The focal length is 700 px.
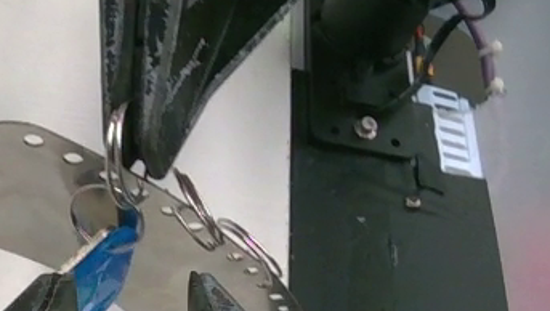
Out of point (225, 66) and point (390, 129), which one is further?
point (390, 129)

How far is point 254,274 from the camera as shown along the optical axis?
0.177 meters

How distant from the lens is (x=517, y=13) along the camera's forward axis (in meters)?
0.578

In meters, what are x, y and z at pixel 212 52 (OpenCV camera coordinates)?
(-0.016, -0.025, 0.173)

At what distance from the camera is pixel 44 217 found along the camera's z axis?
0.159m

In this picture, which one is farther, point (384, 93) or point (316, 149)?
point (384, 93)

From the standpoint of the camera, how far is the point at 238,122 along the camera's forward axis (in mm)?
436

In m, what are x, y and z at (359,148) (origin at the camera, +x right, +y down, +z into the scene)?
(0.049, -0.004, 0.446)

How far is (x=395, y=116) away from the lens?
471mm

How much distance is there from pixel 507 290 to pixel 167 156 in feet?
1.065

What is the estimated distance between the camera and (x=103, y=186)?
15.3 centimetres

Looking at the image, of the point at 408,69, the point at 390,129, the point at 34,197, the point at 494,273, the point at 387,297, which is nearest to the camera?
the point at 34,197

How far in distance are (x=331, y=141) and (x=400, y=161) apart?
0.047 metres

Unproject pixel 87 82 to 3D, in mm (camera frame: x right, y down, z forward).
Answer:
(-114, -45, 415)

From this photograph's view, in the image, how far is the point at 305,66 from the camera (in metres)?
0.477

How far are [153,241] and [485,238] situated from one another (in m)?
0.318

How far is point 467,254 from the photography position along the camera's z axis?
0.433 m

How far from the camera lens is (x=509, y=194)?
47.0 cm

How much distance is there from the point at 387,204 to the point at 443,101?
0.333 ft

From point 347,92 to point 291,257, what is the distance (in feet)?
0.408

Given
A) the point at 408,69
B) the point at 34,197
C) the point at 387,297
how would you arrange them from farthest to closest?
the point at 408,69, the point at 387,297, the point at 34,197

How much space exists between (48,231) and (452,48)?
422mm

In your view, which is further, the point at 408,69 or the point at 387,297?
the point at 408,69
